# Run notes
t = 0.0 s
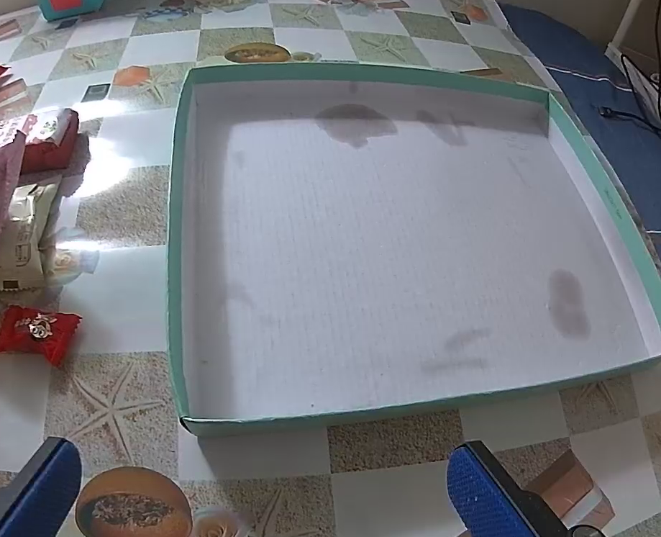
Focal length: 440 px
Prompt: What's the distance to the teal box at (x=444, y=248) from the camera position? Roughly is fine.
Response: About 25 centimetres.

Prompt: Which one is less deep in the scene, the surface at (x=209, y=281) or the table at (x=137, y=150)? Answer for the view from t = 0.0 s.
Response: The surface at (x=209, y=281) sits closer.

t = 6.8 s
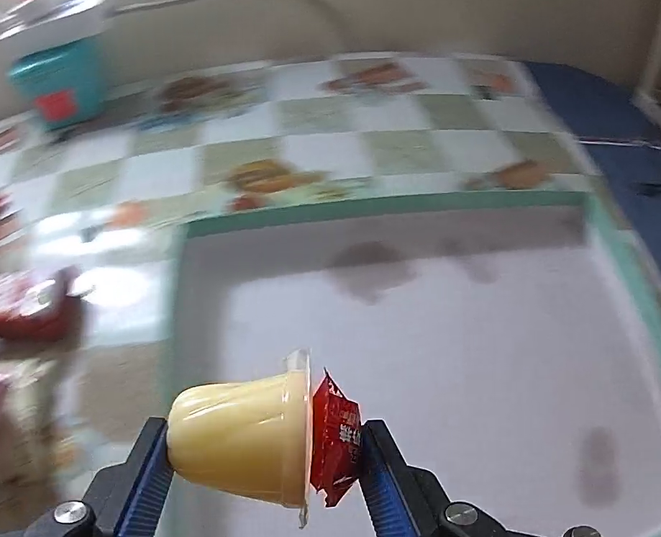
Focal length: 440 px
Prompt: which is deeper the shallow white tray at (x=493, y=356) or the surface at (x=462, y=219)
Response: The surface at (x=462, y=219), it's more distant.

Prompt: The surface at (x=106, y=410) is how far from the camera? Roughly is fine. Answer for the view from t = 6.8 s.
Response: Approximately 21 centimetres.

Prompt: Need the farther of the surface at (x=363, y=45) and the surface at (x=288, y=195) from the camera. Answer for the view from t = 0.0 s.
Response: The surface at (x=363, y=45) is deeper.

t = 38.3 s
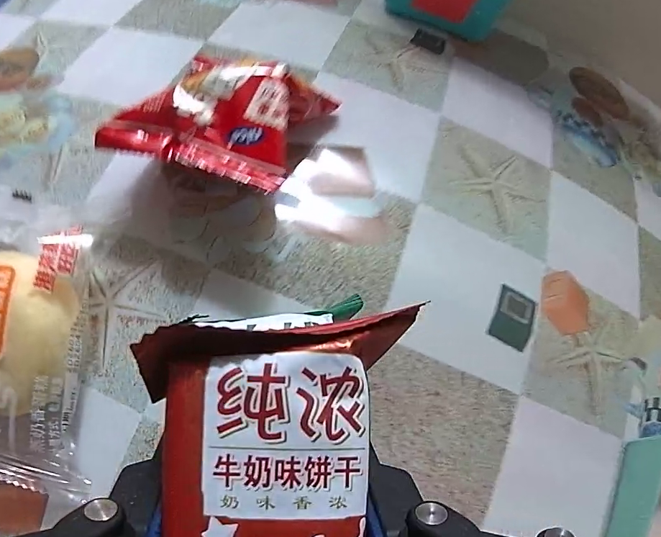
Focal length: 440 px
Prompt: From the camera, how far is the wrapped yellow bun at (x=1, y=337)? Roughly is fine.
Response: The depth is 10 centimetres.

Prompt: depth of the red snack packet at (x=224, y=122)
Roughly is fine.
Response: 15 centimetres, roughly.

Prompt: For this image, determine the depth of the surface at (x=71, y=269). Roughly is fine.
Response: Depth: 12 centimetres.

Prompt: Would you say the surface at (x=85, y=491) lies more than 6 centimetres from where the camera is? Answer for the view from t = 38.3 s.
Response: Yes.

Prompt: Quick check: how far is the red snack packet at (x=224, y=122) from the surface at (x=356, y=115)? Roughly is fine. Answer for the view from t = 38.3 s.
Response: About 8 centimetres apart.

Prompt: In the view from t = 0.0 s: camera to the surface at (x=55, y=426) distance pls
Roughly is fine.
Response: Approximately 16 centimetres.

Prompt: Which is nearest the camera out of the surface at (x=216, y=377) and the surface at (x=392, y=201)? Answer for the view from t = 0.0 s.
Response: Going with the surface at (x=216, y=377).

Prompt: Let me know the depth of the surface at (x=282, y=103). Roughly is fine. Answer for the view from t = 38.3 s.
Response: Looks like 15 centimetres.

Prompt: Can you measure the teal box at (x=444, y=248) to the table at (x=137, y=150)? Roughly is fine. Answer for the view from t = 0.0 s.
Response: It's about 20 centimetres.

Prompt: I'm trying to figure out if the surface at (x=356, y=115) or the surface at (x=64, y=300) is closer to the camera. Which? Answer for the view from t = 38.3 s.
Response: Going with the surface at (x=64, y=300).

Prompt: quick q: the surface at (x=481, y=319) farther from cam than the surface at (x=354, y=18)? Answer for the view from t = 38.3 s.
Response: No.

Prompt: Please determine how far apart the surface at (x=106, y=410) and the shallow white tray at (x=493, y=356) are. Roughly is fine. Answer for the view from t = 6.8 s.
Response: Roughly 22 centimetres in a straight line.

